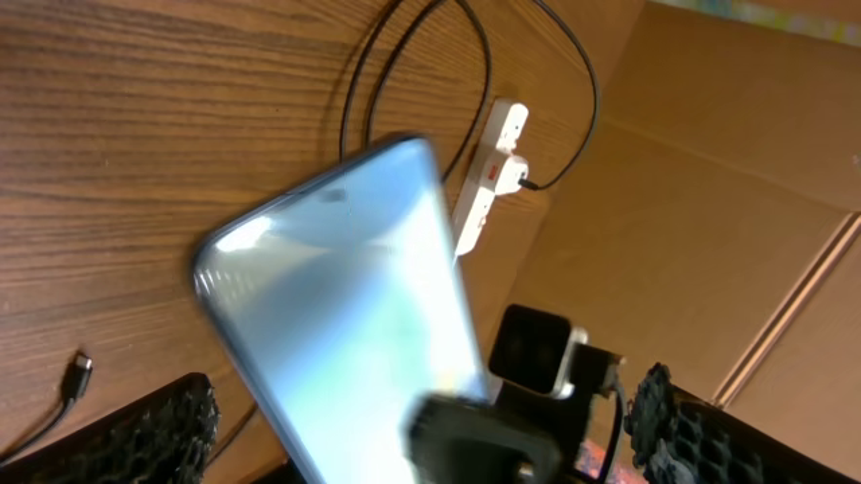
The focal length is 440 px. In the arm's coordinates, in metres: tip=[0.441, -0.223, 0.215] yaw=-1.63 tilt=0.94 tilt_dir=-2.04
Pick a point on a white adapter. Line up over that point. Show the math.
White adapter: at (498, 168)
Spot straight below the gripper: (42, 95)
Error right in the image ~ 0.346 m
Error up in the image ~ -0.208 m
Image right, in the arm's axes = (cos(yaw), sin(yaw)) = (cos(-1.63), sin(-1.63)) = (-0.059, -0.998)
Image up, in the arm's axes = (-sin(yaw), cos(yaw)) = (0.998, -0.059)
Move = error right * image right + error up * image up = 0.346 * (-0.059, -0.998) + (-0.208) * (0.998, -0.059) = (-0.228, -0.333) m
New position = tip + move = (0.441, -0.223) + (-0.228, -0.333) = (0.213, -0.556) m
Distance to move = sqrt((-0.228)**2 + (-0.333)**2) = 0.404 m
Already lined up (within 0.02 m)? 0.404 >= 0.02, so no
